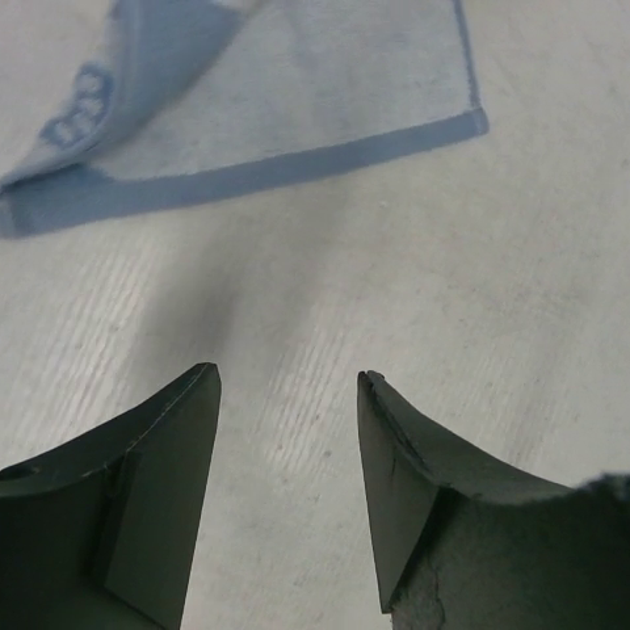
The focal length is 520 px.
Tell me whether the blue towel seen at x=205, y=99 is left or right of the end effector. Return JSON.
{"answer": "left"}

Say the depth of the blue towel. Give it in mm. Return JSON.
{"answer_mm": 237}

